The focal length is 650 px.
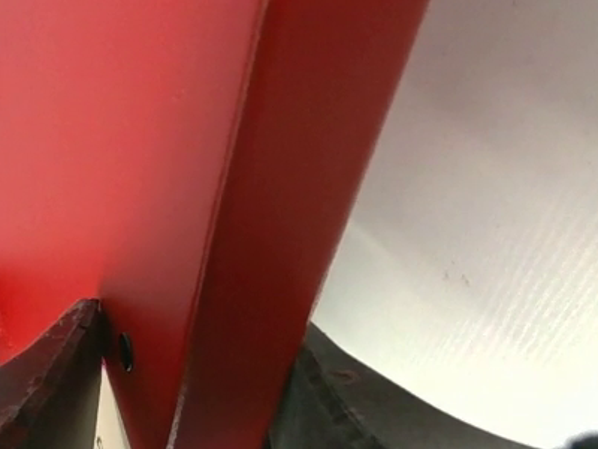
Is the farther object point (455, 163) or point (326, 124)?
point (455, 163)

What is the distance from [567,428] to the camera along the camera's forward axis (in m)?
0.29

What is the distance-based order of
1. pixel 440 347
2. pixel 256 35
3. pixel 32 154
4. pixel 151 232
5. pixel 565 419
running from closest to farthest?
1. pixel 256 35
2. pixel 151 232
3. pixel 32 154
4. pixel 565 419
5. pixel 440 347

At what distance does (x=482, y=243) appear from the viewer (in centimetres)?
29.7

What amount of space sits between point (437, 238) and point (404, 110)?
0.202ft

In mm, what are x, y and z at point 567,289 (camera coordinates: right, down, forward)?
(103, 25, 271)

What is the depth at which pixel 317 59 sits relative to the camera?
0.08 metres

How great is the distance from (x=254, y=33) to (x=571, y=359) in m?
0.24

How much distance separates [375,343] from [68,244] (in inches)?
10.10

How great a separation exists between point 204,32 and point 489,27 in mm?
203

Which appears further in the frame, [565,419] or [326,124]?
[565,419]

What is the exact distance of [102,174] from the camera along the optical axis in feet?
0.40

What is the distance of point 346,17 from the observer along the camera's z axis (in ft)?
0.26

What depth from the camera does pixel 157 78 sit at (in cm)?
10.0

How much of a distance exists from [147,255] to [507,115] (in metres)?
0.20

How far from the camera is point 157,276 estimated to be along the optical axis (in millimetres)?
103

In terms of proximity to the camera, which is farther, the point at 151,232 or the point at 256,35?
the point at 151,232

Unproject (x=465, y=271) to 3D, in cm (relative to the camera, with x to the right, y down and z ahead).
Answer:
(7.4, 2.1, 30.9)

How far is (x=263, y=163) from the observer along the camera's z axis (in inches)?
3.38

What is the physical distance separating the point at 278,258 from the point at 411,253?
0.24 metres

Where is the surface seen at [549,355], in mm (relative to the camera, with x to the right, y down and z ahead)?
(101, 54, 286)

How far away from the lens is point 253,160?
85 millimetres

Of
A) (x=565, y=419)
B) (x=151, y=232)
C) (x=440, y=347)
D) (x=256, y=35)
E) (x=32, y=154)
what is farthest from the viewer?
(x=440, y=347)
